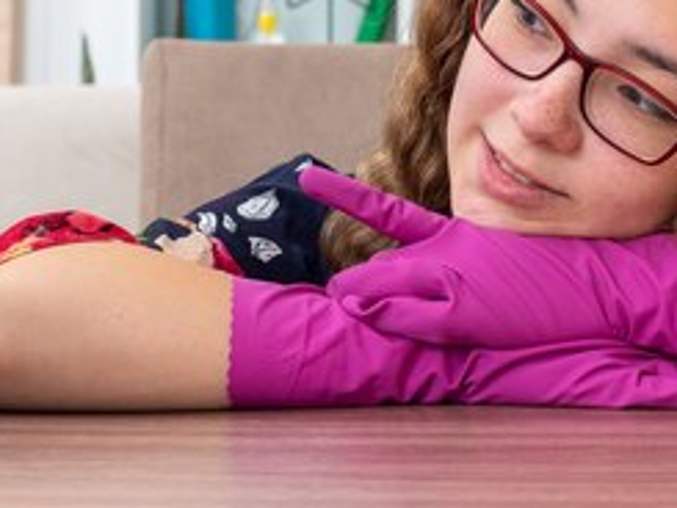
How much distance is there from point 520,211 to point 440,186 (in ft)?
0.74

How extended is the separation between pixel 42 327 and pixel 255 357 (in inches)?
4.4

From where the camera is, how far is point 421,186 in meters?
1.47

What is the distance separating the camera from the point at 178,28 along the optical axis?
3779 millimetres

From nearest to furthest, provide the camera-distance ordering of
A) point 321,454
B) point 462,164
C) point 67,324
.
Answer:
point 321,454, point 67,324, point 462,164

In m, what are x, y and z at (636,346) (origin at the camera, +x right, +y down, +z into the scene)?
(0.17, 0.05, 1.14)

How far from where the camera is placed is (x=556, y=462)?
2.84ft

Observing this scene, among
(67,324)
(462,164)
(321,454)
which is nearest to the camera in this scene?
(321,454)

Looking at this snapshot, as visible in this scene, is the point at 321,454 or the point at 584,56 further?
the point at 584,56

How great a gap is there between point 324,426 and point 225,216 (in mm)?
463

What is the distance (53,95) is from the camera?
2.46m

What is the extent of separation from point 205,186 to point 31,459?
1.19m

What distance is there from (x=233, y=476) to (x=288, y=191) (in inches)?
25.4

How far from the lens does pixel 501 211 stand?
48.8 inches

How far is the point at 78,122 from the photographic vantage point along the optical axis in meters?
2.43

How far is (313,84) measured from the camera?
6.81 ft

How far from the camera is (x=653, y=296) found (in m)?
1.15

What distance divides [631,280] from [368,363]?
0.57 feet

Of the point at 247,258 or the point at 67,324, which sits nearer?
the point at 67,324

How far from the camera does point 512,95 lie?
1.25m

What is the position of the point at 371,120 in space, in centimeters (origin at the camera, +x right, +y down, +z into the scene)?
(3, -14, 209)

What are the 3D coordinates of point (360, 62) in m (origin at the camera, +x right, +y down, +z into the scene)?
(0.02, -0.20, 2.10)
